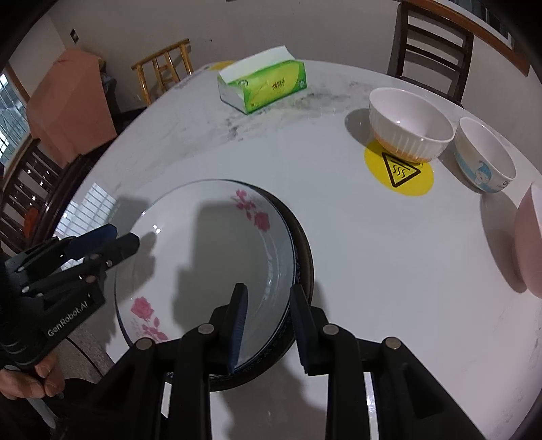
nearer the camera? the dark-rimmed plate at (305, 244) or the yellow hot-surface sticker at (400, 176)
The dark-rimmed plate is closer to the camera.
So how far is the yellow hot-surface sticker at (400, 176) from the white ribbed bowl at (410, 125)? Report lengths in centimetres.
That's roughly 10.2 centimetres.
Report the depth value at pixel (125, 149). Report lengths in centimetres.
Roughly 35.1 centimetres.
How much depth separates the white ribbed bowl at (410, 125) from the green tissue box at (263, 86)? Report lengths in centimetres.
4.7 centimetres behind.
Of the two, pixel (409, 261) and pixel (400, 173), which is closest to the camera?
Pixel (409, 261), by the look of it.
